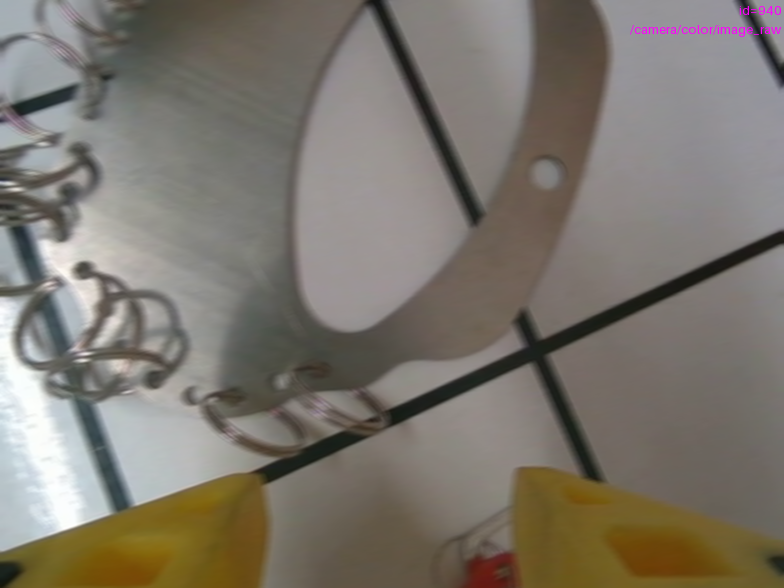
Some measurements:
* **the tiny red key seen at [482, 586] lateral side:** Right.
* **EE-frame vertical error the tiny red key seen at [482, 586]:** 4.5cm down.
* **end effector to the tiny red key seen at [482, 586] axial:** 1.8cm.
